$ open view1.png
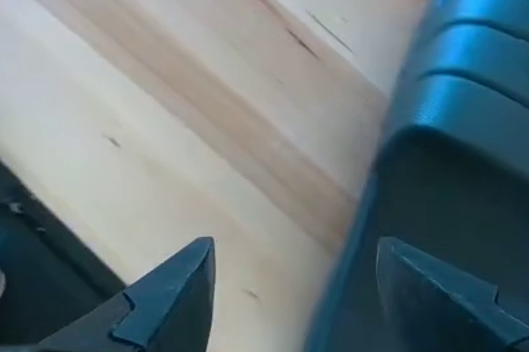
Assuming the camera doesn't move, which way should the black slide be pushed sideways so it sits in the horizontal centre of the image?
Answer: Left.
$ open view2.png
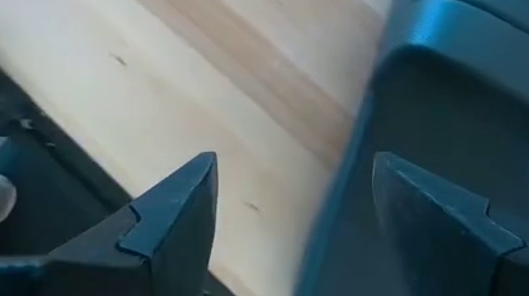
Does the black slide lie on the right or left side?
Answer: Right.
